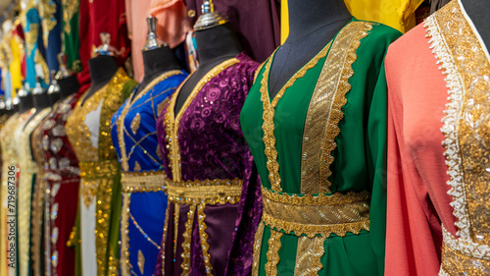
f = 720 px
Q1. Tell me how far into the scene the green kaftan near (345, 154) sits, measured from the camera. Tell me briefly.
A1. I'd estimate 1.63 m.

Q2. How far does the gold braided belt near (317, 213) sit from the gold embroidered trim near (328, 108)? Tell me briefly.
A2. I get 0.25 m.

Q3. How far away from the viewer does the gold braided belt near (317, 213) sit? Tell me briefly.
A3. 1.68 m from the camera.

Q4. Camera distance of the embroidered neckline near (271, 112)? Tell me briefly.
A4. Its depth is about 1.73 m.

